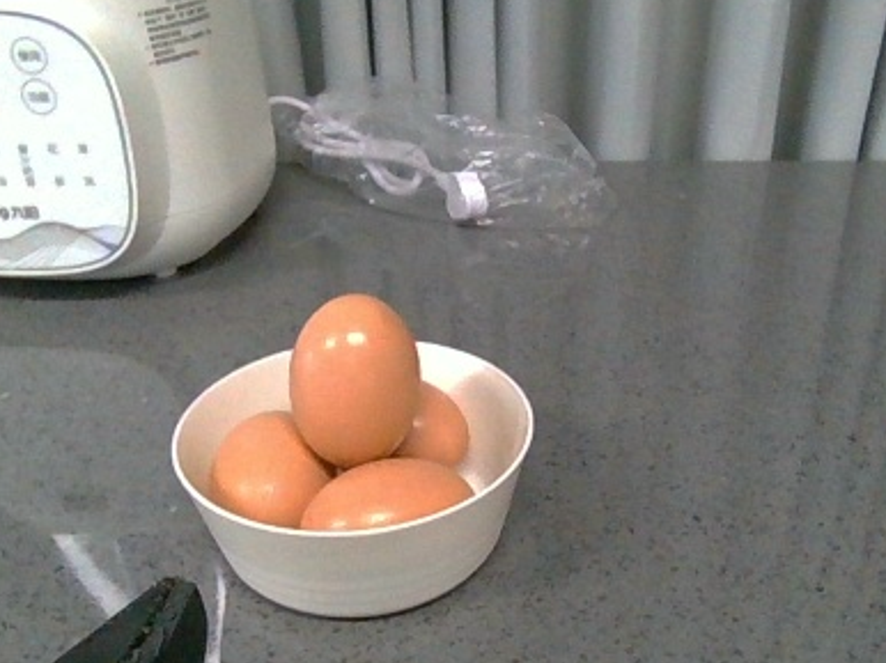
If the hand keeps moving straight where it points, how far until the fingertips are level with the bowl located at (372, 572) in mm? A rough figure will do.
Roughly 129 millimetres
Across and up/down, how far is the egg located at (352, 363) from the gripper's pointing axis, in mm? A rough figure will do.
47 millimetres to the left, 61 millimetres down
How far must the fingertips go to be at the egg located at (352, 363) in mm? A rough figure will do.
Roughly 188 millimetres
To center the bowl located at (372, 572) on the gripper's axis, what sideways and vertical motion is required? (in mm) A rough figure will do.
39 millimetres to the left, 107 millimetres down
